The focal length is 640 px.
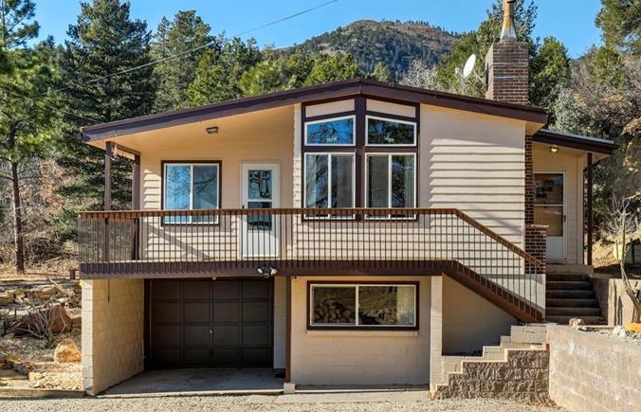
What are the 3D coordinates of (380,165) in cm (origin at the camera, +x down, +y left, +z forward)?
(-76, -113, 1187)

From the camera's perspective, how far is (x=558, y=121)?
24136 millimetres

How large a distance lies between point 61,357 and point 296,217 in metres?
5.85

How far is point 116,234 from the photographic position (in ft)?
37.9

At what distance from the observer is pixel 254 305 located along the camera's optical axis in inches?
551

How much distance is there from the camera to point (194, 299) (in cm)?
1406

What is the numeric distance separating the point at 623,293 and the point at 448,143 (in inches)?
159

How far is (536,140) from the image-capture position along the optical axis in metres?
13.2

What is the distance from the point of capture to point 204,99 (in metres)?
29.0

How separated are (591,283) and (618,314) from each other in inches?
66.0

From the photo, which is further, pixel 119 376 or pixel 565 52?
pixel 565 52

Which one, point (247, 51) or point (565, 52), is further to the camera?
point (247, 51)

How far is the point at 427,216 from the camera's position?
11.6 metres

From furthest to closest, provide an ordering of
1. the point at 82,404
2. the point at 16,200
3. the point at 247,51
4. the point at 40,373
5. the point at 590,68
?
1. the point at 247,51
2. the point at 590,68
3. the point at 16,200
4. the point at 40,373
5. the point at 82,404

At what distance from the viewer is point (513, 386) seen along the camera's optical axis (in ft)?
32.9

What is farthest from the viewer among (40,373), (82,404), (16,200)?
(16,200)

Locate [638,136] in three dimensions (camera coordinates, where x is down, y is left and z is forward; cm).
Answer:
(-272, -1246, 2438)

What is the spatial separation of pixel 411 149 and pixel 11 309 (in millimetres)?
10641

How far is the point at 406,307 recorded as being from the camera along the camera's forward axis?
38.7 feet

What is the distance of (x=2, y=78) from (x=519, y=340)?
11580 mm

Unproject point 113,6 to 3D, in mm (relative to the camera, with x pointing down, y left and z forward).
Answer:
(-8397, 8668, 27782)

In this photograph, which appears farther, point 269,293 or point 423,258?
point 269,293

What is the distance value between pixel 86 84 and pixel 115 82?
1.07 m
